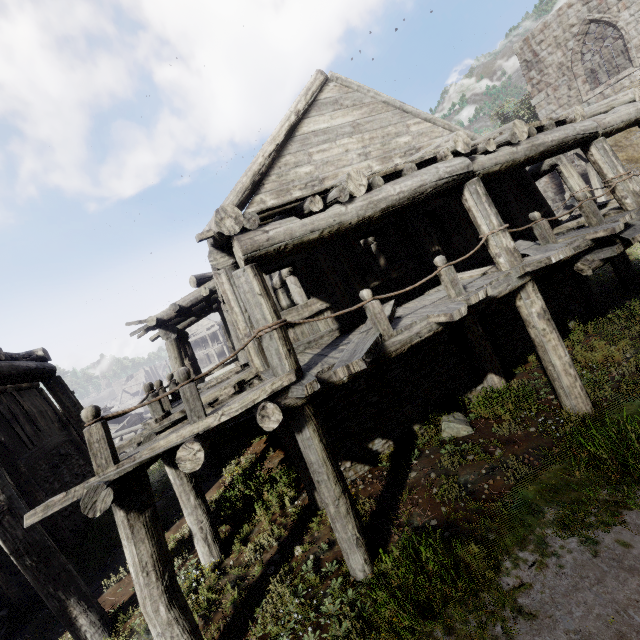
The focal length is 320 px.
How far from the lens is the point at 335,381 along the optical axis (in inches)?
176

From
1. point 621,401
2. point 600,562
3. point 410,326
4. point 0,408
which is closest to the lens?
point 600,562

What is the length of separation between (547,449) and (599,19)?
66.6ft

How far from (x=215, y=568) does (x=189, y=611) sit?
2.14 metres

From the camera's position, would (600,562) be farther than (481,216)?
No

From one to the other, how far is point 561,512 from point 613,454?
1.01 meters

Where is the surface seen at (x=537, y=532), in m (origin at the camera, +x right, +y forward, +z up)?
(2.60, 3.82, -2.54)

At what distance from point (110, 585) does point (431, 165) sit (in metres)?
10.3

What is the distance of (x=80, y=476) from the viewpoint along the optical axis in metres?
12.0

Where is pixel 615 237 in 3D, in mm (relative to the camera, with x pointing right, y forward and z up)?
(6273, 6793, 1751)

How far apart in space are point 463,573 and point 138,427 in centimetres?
3074

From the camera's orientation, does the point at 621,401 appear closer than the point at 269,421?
No

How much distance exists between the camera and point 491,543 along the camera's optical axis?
415 cm

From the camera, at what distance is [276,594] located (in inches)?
183

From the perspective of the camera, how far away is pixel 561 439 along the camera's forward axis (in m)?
5.40

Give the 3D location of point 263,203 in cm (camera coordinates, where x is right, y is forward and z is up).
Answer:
(-132, 746, 271)

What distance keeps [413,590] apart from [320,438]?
1.95 metres

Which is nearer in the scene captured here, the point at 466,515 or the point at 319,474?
the point at 319,474

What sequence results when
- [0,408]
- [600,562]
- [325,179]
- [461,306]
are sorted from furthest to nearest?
[0,408], [325,179], [461,306], [600,562]

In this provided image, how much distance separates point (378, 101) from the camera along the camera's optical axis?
27.8ft

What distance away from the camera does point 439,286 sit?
7469mm

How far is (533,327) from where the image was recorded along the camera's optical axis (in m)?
5.82

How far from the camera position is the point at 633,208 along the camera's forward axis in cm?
725
